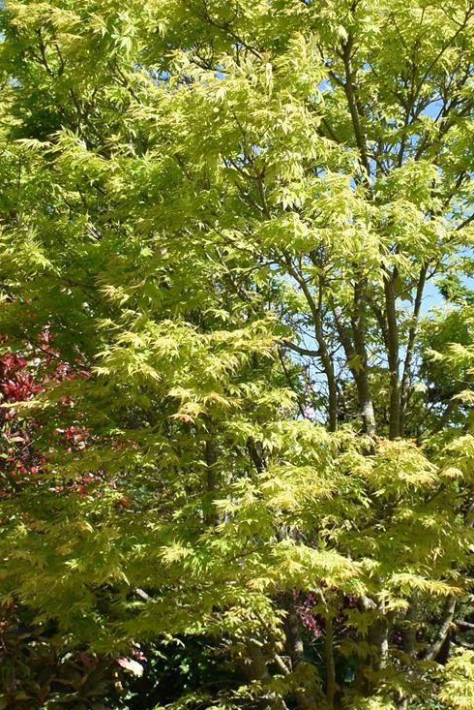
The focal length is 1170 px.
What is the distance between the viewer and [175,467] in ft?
15.9

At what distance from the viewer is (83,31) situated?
18.3 feet

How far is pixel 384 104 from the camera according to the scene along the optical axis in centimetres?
551

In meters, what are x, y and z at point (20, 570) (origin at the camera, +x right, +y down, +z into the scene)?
(-0.84, 0.83, 4.62)

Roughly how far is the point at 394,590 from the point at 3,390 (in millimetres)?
2703

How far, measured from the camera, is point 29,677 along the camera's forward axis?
234 inches

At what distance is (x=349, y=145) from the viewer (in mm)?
5573

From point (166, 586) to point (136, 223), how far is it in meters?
1.47

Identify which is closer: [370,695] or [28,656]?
[370,695]

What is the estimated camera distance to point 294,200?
14.2 ft

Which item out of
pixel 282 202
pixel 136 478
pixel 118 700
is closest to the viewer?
pixel 282 202

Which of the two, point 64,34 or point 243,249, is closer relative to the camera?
point 243,249

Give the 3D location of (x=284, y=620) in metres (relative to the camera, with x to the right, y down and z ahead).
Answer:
(0.22, 1.22, 5.53)

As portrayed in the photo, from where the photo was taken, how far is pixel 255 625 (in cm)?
519

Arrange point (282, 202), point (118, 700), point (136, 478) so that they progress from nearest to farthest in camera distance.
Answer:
1. point (282, 202)
2. point (136, 478)
3. point (118, 700)

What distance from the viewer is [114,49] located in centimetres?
543

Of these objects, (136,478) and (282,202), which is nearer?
(282,202)

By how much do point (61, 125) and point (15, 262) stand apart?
143 centimetres

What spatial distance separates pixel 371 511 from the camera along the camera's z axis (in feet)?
15.4

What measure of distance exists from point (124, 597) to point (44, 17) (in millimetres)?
2922

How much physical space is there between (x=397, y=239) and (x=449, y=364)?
698 mm

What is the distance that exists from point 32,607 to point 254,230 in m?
1.99

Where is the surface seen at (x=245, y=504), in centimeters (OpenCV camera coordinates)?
(3, 51, 411)
